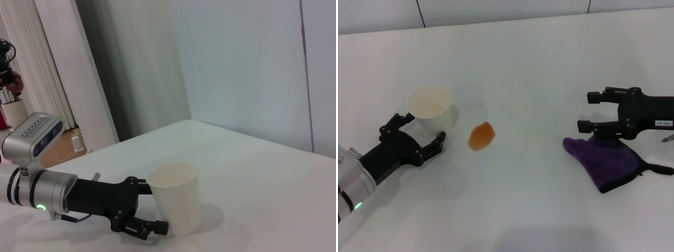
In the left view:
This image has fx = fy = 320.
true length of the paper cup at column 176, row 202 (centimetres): 9.7
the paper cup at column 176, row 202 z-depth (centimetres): 40.7
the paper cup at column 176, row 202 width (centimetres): 5.9
